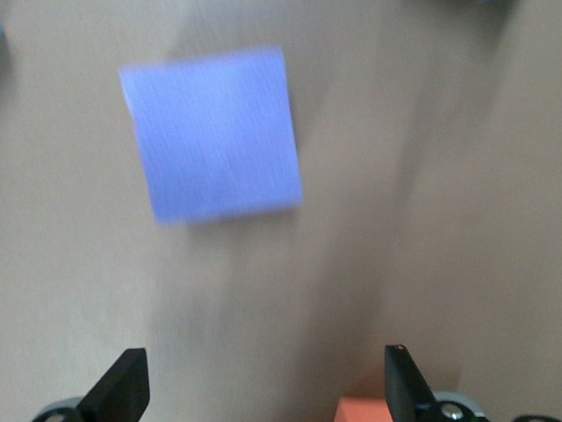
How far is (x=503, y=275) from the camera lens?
24.8 centimetres

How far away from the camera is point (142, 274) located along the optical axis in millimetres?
225

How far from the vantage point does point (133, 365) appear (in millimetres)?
137

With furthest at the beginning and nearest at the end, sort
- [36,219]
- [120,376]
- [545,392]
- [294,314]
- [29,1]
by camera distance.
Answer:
[545,392]
[294,314]
[36,219]
[29,1]
[120,376]

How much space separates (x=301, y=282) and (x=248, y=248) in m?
0.038

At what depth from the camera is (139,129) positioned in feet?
0.474

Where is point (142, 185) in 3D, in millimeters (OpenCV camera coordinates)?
(-73, -13, 213)

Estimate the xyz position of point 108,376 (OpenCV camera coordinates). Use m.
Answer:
(-0.053, 0.051, 0.127)

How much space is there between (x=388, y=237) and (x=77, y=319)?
0.183 metres

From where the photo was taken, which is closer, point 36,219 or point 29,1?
point 29,1

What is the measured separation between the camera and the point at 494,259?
0.803 ft

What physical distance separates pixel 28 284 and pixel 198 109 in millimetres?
151

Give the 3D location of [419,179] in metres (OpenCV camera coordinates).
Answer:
(0.079, -0.018, 0.226)

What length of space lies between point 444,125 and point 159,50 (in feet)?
0.508

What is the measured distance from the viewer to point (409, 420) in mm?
116

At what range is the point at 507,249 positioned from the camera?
244 millimetres

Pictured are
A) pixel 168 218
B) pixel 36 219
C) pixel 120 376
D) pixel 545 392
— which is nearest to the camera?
pixel 120 376

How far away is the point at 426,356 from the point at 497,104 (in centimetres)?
16.1

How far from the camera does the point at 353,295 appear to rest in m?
0.242

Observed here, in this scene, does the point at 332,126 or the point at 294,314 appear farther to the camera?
the point at 294,314

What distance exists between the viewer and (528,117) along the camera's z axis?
22.2 cm

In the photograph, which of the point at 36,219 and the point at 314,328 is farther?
the point at 314,328

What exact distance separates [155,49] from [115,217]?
8.8 centimetres
